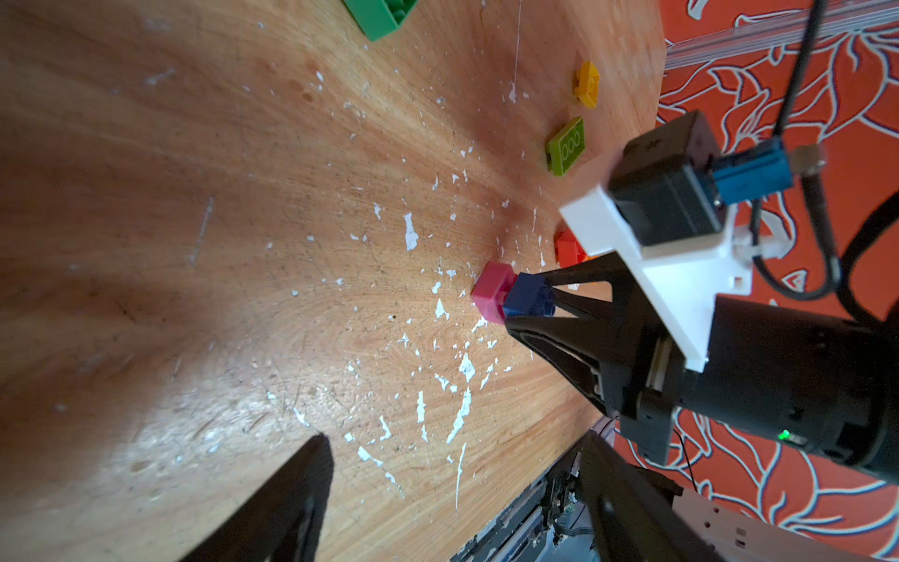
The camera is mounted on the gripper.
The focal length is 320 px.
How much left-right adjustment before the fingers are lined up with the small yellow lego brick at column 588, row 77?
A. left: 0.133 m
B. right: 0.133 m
B. right: 0.133 m

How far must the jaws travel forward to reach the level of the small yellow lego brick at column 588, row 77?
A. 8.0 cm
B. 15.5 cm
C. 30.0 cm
C. 30.0 cm

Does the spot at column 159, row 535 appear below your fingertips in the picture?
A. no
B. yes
B. yes

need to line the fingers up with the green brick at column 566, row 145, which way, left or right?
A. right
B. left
A. right

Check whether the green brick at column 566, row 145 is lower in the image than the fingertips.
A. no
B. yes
A. no

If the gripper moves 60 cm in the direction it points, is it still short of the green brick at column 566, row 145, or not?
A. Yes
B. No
B. No

